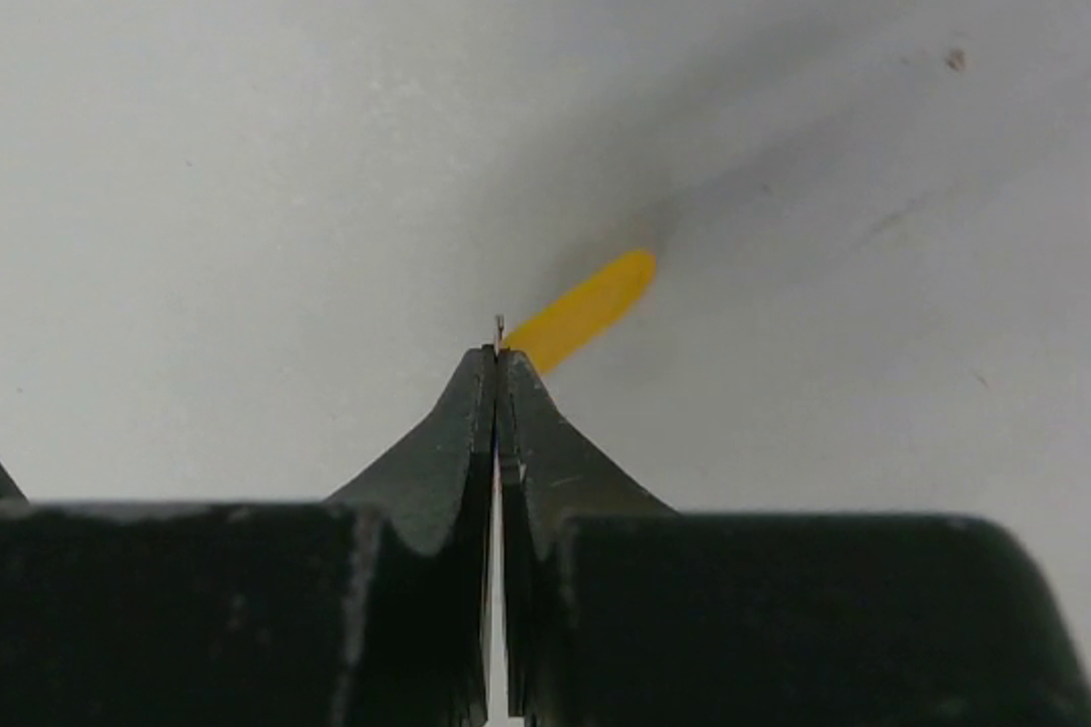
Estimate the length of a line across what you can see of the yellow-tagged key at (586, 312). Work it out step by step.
Physical size ≈ 1.2 cm
Edge pixels: (571, 291), (601, 331)
Apparent size = √((601 − 571)² + (331 − 291)²) = 50 px
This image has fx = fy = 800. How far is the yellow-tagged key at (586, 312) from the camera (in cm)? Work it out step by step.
Distance = focal length × physical size ÷ apparent size = 800 × 1.2 ÷ 50 = 19.2 cm
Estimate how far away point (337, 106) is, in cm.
17.6
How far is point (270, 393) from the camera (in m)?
0.196
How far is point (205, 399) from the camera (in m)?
0.197
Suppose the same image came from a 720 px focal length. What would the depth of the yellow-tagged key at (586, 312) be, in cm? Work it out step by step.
Distance = focal length × physical size ÷ apparent size = 720 × 1.2 ÷ 50 = 17.3 cm
